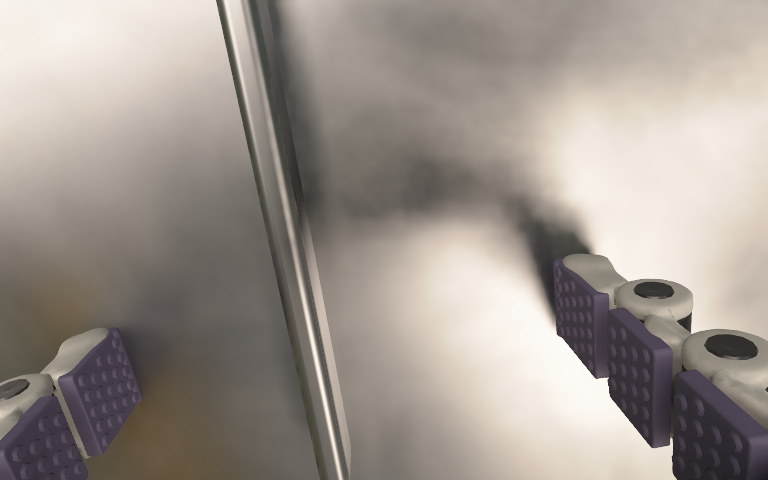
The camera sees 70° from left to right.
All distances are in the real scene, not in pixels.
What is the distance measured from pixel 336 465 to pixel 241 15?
0.108 meters

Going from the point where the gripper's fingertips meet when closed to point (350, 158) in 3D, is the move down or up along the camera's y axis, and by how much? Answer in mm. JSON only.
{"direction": "up", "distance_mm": 44}

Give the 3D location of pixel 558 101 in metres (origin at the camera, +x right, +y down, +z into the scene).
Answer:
(0.042, -0.033, 0.130)

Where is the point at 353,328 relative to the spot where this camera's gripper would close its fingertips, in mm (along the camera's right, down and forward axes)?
(3, 0, 0)

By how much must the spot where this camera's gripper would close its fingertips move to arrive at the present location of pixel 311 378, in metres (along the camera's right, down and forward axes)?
(-0.007, 0.009, -0.016)

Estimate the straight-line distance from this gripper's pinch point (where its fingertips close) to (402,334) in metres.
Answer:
0.016

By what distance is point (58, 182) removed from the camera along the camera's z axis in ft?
0.430

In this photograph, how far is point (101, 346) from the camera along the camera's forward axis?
0.135 m

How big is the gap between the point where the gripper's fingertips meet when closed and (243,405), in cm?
3.7

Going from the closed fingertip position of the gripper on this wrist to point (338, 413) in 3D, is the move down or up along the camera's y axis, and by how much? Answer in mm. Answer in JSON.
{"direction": "down", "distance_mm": 20}

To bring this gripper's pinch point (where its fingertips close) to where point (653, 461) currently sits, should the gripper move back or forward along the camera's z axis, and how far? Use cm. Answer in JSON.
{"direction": "forward", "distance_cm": 1.9}

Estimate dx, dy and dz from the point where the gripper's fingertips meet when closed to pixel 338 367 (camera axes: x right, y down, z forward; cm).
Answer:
(-0.2, 1.1, 0.4)

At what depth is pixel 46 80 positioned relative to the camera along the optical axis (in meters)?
0.124

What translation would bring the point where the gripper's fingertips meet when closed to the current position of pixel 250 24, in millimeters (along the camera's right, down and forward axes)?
(-15, -65, -42)

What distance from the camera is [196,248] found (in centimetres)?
13.8

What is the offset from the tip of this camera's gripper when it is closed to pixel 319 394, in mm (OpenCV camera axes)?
(-5, 14, -15)

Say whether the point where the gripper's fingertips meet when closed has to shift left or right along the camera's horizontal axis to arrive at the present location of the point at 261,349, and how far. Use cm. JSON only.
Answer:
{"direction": "left", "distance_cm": 2.3}

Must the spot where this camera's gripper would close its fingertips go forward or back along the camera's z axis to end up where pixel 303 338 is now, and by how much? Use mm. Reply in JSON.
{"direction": "back", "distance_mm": 20}
